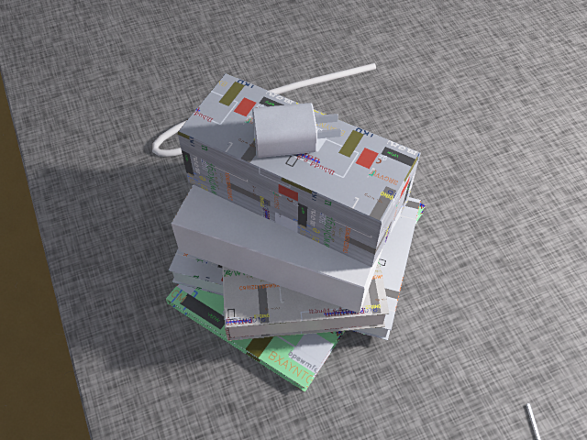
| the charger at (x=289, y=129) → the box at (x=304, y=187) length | 4 cm |
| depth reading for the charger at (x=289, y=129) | 41 cm |
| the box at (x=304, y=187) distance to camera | 42 cm |
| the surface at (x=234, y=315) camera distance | 48 cm |
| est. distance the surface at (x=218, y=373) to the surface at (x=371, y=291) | 14 cm |
